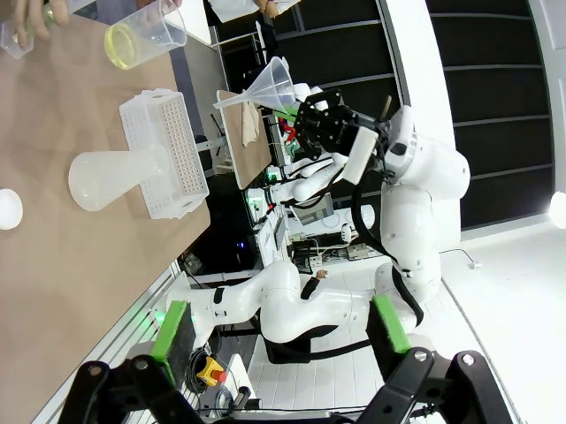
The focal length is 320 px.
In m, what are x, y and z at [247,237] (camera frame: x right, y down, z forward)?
(-0.316, 0.177, 2.884)

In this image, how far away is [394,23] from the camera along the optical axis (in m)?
3.970

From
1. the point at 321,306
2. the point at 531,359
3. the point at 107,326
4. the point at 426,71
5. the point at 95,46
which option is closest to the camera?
the point at 107,326

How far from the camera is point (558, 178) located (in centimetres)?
418.6

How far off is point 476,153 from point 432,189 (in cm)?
493.8

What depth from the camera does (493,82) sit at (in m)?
4.013

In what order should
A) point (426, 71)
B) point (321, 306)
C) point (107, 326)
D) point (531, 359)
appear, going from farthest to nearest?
point (426, 71), point (531, 359), point (321, 306), point (107, 326)

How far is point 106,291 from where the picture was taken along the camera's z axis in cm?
49.3

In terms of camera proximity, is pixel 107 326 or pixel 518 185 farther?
pixel 518 185

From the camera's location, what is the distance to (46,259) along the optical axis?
37.2 centimetres

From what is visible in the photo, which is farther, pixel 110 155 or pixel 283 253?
pixel 283 253

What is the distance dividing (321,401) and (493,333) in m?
1.916

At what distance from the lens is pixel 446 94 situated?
4158 mm

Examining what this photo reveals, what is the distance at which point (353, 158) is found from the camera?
1.372 ft

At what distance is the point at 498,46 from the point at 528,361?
4617 mm

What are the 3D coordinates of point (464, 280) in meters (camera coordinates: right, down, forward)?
(2.454, 0.845, 3.764)

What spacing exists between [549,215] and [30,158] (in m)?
6.672

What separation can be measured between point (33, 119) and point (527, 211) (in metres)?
6.342

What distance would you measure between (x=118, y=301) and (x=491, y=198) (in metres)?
5.603

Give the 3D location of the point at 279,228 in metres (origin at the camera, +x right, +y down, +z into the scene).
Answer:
(-0.024, 0.085, 2.525)

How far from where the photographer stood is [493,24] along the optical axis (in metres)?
3.697

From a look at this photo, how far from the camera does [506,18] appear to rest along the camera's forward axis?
360.0 cm
